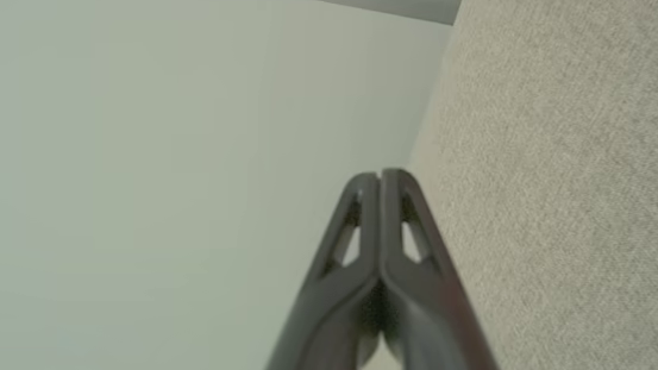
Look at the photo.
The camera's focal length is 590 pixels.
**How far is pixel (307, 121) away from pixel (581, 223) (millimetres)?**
565 millimetres.

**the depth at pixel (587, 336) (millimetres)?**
204 millimetres.

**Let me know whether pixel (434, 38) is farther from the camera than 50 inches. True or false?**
False.

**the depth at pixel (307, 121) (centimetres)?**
75.6 centimetres.

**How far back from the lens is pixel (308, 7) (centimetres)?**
68.2 centimetres.

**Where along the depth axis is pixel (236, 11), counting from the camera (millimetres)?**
678 millimetres.

